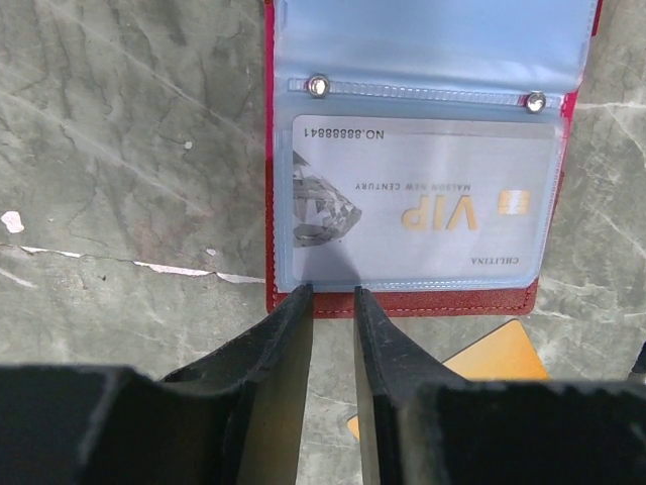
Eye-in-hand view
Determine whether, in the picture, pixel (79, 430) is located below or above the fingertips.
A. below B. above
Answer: A
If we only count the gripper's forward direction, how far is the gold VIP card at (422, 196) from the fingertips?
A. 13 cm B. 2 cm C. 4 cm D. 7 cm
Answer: B
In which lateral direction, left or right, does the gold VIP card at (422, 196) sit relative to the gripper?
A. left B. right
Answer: B
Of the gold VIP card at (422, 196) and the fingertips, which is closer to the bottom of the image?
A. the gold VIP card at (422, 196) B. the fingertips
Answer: B
